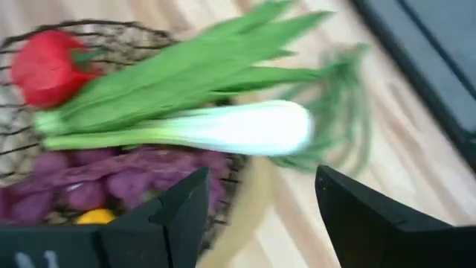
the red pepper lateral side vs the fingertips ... Left
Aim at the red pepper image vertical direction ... Up
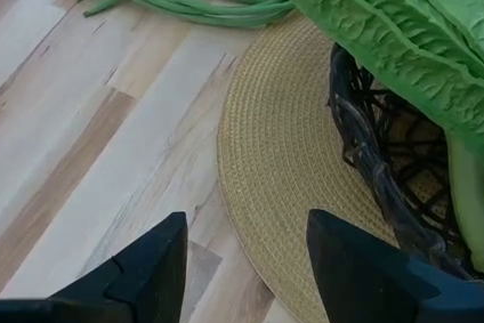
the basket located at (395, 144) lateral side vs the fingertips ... Right
